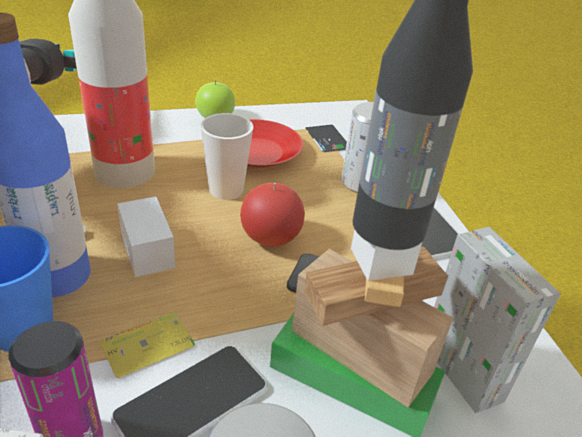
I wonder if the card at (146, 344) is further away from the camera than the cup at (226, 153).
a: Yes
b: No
b
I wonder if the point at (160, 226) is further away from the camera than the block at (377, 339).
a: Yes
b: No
a
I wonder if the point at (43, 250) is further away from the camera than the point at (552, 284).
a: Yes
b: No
b
